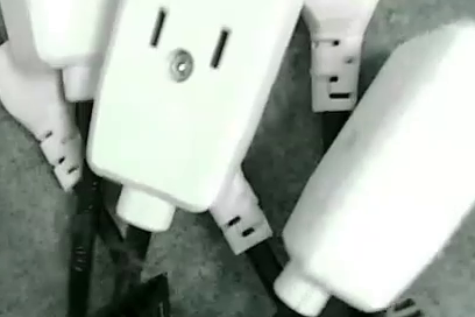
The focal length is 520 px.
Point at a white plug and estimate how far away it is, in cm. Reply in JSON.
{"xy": [455, 98], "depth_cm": 8.1}
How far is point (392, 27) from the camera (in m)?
0.11
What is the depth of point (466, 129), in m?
0.08
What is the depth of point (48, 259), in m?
0.14
